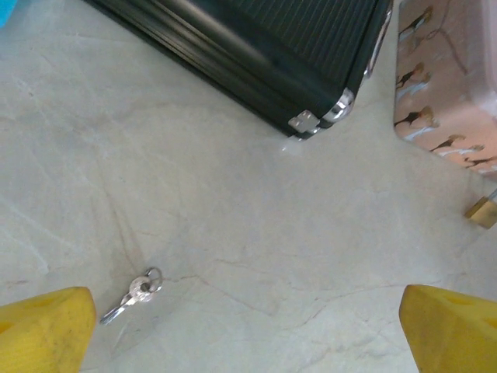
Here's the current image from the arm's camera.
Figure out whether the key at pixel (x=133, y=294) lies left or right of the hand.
left

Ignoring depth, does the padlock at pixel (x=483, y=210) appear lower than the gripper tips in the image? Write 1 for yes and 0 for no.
0

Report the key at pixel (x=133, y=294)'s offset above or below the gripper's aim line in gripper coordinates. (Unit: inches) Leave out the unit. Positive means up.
-2.4

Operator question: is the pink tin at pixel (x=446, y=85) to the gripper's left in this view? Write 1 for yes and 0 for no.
0

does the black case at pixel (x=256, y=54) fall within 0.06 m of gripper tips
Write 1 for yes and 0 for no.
0

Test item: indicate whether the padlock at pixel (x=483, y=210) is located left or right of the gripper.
right

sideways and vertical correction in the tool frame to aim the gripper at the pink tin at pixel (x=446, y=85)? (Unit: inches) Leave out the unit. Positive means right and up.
(6.6, 1.5)

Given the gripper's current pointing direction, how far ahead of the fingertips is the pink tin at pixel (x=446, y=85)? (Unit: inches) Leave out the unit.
7.6

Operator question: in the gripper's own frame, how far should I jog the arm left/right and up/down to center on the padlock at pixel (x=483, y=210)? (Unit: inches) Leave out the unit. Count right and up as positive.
(9.2, -3.0)

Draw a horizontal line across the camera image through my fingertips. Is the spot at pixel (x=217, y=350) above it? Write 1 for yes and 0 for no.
0

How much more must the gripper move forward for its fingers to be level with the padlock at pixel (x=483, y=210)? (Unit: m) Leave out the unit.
0.186

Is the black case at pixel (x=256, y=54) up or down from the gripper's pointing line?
up

